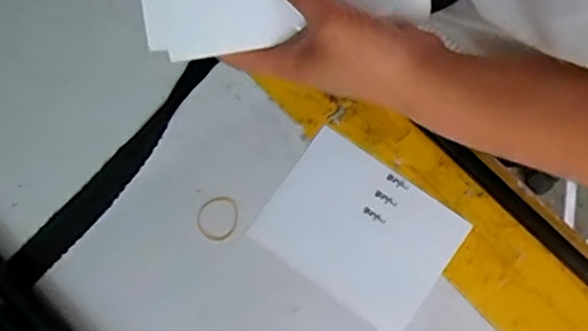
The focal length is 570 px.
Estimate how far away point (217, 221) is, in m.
0.528
